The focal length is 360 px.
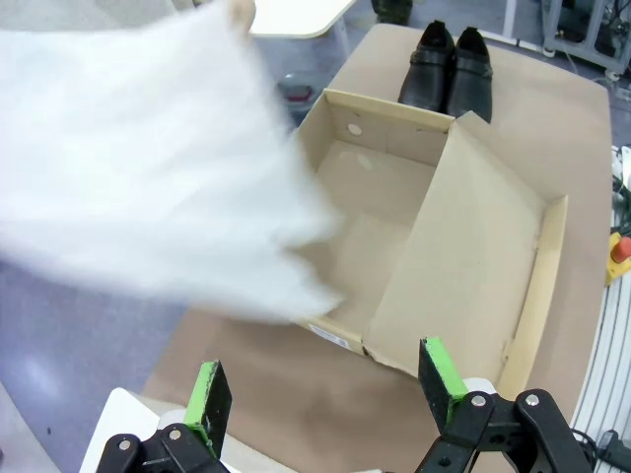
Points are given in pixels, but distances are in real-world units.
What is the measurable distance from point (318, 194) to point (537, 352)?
0.418 meters

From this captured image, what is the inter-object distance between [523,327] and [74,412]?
2146 mm

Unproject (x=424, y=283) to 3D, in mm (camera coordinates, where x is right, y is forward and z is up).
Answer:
(121, 387, -46)

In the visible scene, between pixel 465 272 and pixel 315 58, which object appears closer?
pixel 465 272

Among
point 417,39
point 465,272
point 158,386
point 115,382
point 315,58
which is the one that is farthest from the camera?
point 315,58

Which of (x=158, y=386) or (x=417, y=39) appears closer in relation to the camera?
(x=158, y=386)

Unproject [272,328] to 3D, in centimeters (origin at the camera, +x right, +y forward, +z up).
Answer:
(-6.4, 51.1, -12.6)

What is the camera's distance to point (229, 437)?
17.46 inches

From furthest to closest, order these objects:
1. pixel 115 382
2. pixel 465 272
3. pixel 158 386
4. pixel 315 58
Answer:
pixel 315 58 → pixel 115 382 → pixel 158 386 → pixel 465 272

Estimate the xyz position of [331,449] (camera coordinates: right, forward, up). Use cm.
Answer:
(2.1, 42.0, -27.5)

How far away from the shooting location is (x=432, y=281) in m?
0.391

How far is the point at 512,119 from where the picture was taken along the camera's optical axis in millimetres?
580

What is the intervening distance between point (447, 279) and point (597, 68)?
7.924 ft

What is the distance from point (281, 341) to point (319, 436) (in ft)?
0.478

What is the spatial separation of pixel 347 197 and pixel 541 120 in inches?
16.42

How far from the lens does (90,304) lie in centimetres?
180.0

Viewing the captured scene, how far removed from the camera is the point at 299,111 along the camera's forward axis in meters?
1.360

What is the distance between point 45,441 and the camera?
1476mm

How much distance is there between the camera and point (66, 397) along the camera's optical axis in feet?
5.165

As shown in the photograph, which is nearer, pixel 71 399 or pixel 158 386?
pixel 158 386

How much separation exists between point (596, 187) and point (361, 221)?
0.434 m

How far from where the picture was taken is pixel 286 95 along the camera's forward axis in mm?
1422

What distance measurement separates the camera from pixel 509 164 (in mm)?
466
